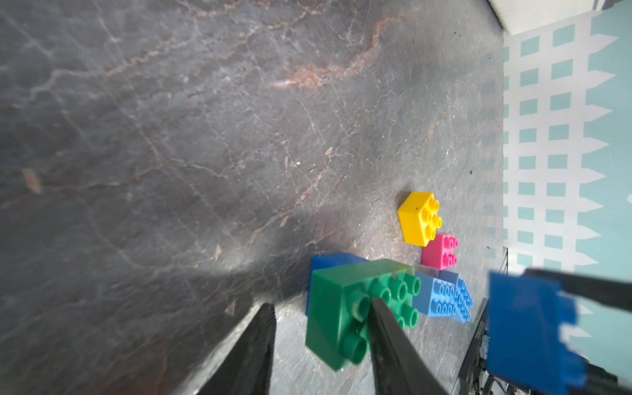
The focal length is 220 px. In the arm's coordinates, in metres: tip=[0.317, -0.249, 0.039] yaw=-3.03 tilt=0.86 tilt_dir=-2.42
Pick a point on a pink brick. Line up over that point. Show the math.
Pink brick: at (437, 254)
Spot straight below the gripper: (318, 316)
Error right in the picture ≈ 0.166 m
Error up in the picture ≈ -0.009 m (measured parallel to the ground, though from here the point appears above the landing spot)
Picture right, in the arm's axes = (cos(yaw), sin(yaw)) = (cos(-3.03), sin(-3.03)) = (-0.994, -0.111)
Picture up, in the arm's axes = (-sin(yaw), cos(yaw)) = (0.111, -0.994)
Move = error right × picture right + error up × picture up = 0.166 × (-0.994, -0.111) + (-0.009) × (0.111, -0.994) = (-0.166, -0.009) m
Target = tip + move = (0.317, -0.249) + (-0.166, -0.009) = (0.151, -0.258) m
Distance to move = √((-0.166)² + (-0.009)²) = 0.166 m
Lined up already (within 0.02 m)? 0.166 ≥ 0.02, so no
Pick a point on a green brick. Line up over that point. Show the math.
Green brick: at (343, 290)
Spot straight below the gripper: (318, 316)
Error right in the picture ≈ 0.003 m
Error up in the picture ≈ 0.014 m
Picture right, in the arm's axes = (cos(yaw), sin(yaw)) = (cos(-3.03), sin(-3.03)) = (-0.994, -0.111)
Picture up, in the arm's axes = (-sin(yaw), cos(yaw)) = (0.111, -0.994)
Move = error right × picture right + error up × picture up = 0.003 × (-0.994, -0.111) + 0.014 × (0.111, -0.994) = (-0.001, -0.014) m
Target = tip + move = (0.317, -0.249) + (-0.001, -0.014) = (0.316, -0.263) m
Distance to move = √((-0.001)² + (-0.014)²) = 0.014 m
Lined up already (within 0.02 m)? 0.014 < 0.02, so yes
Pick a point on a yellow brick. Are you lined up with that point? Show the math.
Yellow brick: at (420, 221)
Spot straight below the gripper: (318, 316)
Error right in the picture ≈ 0.117 m
Error up in the picture ≈ 0.026 m
Picture right, in the arm's axes = (cos(yaw), sin(yaw)) = (cos(-3.03), sin(-3.03)) = (-0.994, -0.111)
Picture up, in the arm's axes = (-sin(yaw), cos(yaw)) = (0.111, -0.994)
Move = error right × picture right + error up × picture up = 0.117 × (-0.994, -0.111) + 0.026 × (0.111, -0.994) = (-0.113, -0.039) m
Target = tip + move = (0.317, -0.249) + (-0.113, -0.039) = (0.204, -0.288) m
Distance to move = √((-0.113)² + (-0.039)²) = 0.120 m
Lined up (within 0.02 m)? 0.120 ≥ 0.02, so no
